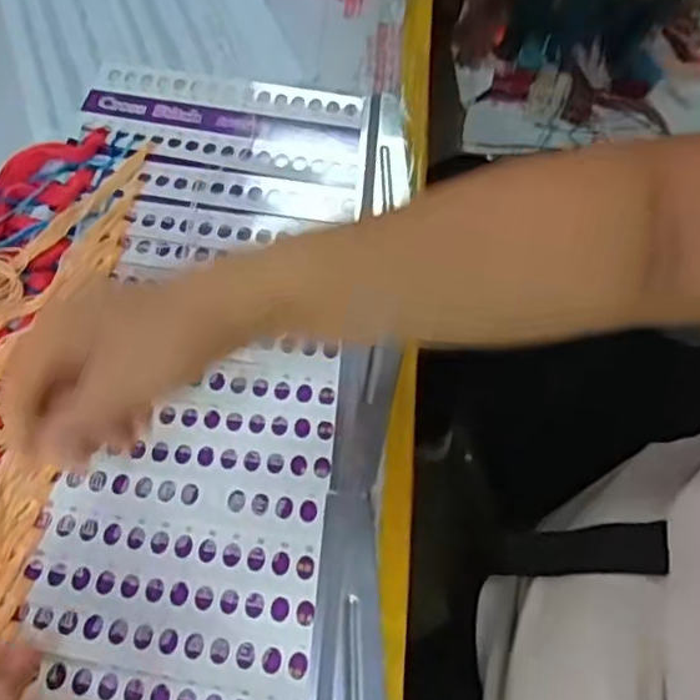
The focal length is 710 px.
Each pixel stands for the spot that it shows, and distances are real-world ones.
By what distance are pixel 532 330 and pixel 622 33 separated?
1.109m

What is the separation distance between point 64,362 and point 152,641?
154mm

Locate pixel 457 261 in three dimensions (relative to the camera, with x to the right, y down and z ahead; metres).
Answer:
(0.048, -0.040, 0.321)

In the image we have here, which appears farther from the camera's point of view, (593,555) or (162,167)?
(162,167)

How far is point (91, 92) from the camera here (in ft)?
1.711

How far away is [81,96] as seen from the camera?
522mm

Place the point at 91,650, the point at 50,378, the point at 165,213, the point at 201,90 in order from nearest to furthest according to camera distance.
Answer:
the point at 50,378
the point at 91,650
the point at 165,213
the point at 201,90

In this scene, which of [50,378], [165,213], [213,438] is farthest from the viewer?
[165,213]

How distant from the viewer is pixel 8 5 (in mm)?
550

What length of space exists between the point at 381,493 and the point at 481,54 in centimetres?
118.5

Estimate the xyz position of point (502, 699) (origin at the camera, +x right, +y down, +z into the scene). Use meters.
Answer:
(0.080, 0.186, 0.405)

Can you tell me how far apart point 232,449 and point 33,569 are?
0.407 feet

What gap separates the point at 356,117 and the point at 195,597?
34.4 centimetres

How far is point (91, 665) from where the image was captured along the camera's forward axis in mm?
366

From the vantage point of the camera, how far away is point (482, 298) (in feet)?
1.083

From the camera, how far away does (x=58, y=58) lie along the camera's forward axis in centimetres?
53.2

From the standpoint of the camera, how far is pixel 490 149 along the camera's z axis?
48.36 inches

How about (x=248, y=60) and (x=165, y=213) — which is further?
(x=248, y=60)

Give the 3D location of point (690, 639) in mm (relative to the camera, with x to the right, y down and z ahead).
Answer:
(134, 113, 302)

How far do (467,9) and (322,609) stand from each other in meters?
1.257

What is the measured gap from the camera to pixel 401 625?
1.273ft

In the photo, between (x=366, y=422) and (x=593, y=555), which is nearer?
(x=593, y=555)

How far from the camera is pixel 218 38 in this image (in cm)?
54.9
